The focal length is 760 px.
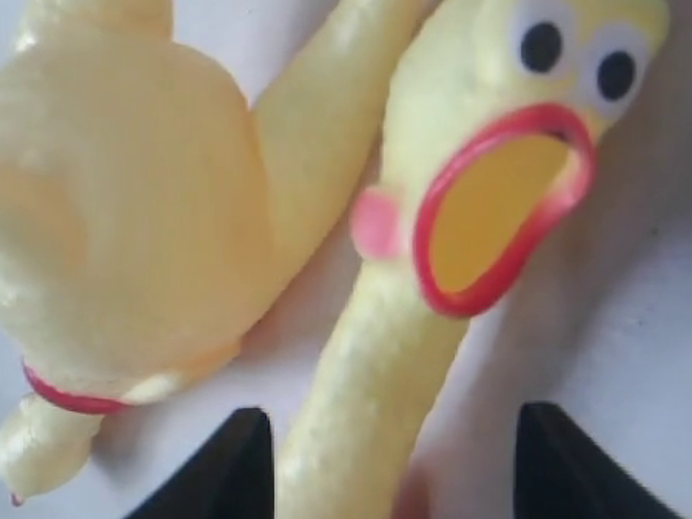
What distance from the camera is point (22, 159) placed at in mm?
155

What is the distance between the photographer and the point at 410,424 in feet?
0.493

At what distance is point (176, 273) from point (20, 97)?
47 millimetres

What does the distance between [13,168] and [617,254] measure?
0.387 ft

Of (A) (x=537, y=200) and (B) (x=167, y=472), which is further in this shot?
(B) (x=167, y=472)

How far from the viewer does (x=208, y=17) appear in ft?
0.790

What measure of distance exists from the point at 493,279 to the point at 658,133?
42 millimetres

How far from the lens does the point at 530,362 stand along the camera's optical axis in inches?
6.32

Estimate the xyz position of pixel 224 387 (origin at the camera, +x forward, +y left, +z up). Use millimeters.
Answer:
(267, 42, -44)

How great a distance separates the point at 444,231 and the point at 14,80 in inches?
4.04

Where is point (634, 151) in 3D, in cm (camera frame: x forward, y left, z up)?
(13.4, -5.2, 1.9)

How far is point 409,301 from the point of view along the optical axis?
0.128m

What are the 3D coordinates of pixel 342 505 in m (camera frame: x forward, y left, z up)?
(0.156, 0.001, -0.050)

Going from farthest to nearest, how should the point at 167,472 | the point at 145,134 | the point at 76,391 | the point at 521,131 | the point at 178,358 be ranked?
the point at 167,472 → the point at 76,391 → the point at 178,358 → the point at 145,134 → the point at 521,131

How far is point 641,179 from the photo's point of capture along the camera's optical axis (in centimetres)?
13.4

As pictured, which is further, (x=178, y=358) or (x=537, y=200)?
(x=178, y=358)

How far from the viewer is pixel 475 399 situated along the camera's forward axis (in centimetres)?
17.5

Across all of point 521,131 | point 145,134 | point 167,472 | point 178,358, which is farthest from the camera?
point 167,472

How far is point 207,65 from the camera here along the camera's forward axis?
0.585 feet

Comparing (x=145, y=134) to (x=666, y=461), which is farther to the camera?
(x=145, y=134)

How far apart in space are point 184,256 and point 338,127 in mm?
43

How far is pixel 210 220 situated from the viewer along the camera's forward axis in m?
0.167
